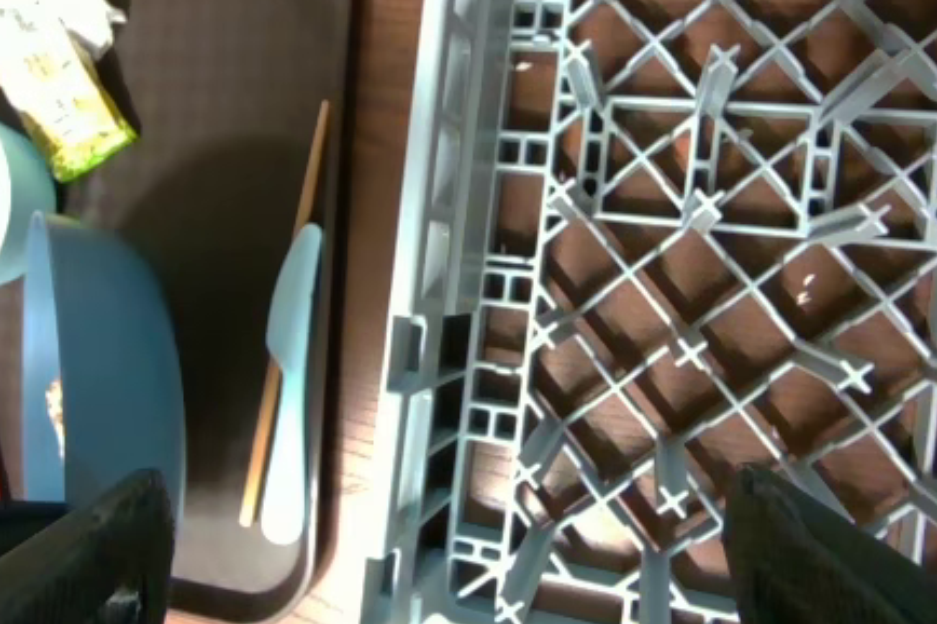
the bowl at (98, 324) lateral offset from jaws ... 5.2 inches left
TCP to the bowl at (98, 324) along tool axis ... 6.1 inches
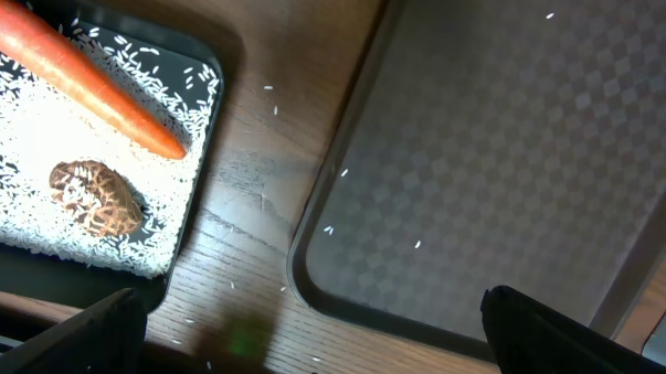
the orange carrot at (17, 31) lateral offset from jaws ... 6.8 inches left
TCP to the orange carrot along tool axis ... 6.0 inches
